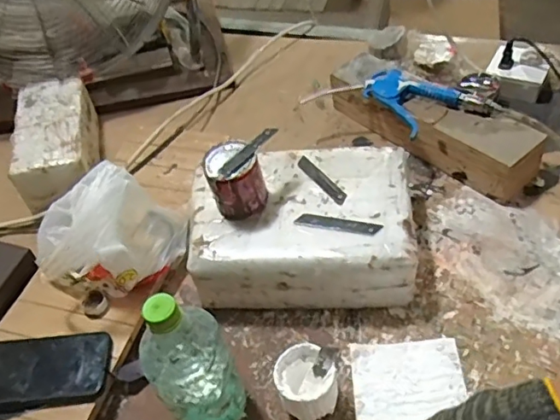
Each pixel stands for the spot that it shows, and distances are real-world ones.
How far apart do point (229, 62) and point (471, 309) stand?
67.4cm

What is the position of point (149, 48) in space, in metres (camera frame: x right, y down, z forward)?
(-0.249, -0.310, 1.041)

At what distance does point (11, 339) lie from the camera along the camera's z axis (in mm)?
664

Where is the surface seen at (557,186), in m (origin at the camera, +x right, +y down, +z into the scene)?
(0.375, -0.032, 0.735)

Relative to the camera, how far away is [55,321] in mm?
674

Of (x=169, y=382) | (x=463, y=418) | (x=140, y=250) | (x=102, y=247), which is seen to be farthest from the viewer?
(x=140, y=250)

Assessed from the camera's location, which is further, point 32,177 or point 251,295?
point 32,177

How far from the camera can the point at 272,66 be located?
40.41 inches

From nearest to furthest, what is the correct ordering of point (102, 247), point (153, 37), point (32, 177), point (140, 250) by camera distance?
point (102, 247) < point (140, 250) < point (32, 177) < point (153, 37)

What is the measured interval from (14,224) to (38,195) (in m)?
0.056

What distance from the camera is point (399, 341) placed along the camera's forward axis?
0.627 meters

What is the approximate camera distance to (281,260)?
613 mm

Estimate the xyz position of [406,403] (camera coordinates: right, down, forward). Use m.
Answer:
(0.135, 0.206, 0.576)

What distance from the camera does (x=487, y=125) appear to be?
73.1 centimetres

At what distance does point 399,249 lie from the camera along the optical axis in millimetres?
600

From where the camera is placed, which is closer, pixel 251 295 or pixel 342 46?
pixel 251 295

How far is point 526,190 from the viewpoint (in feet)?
2.454

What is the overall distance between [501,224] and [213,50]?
2.095 ft

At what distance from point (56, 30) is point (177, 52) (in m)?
0.218

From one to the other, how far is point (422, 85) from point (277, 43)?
1.274ft

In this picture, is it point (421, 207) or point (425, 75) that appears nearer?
point (421, 207)

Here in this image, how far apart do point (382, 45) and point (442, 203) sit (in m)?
0.323

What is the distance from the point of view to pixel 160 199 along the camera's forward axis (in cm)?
79.0
